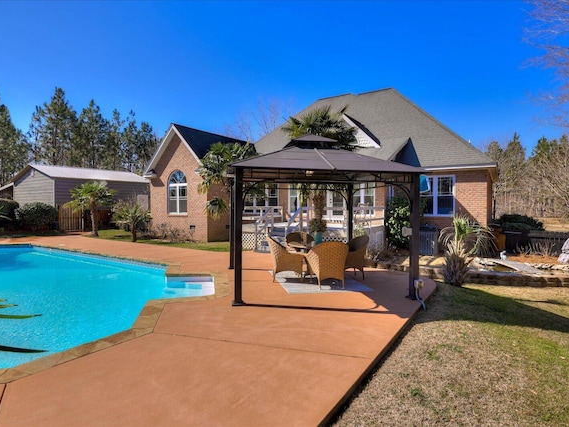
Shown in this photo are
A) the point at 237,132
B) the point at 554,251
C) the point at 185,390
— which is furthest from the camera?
the point at 237,132

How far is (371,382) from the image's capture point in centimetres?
394

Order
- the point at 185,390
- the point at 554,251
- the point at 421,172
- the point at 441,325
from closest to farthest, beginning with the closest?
the point at 185,390
the point at 441,325
the point at 421,172
the point at 554,251

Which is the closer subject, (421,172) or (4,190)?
(421,172)

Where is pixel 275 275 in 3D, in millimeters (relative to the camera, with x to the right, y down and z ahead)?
(-240, 1645, 8866)

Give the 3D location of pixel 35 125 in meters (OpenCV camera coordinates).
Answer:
(-31.94, -11.30, 42.54)

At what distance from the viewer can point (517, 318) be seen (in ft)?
20.8

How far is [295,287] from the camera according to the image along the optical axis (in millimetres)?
7964

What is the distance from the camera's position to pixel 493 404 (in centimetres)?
356

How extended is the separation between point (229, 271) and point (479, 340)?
6.60m

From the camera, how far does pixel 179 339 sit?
4954 mm

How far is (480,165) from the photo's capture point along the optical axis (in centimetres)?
1409

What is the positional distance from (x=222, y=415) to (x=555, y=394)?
12.1 feet

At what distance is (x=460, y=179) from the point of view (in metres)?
15.2

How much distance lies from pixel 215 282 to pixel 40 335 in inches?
144

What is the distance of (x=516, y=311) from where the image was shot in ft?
22.4

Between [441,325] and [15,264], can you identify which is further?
[15,264]

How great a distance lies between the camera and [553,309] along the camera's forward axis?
23.9 ft

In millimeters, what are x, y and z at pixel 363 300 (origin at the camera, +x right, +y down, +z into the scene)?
(1655, 1820, 7002)

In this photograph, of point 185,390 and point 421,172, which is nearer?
point 185,390

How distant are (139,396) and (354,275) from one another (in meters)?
6.69

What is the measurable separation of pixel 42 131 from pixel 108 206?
26.3m

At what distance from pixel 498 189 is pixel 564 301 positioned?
2645 centimetres
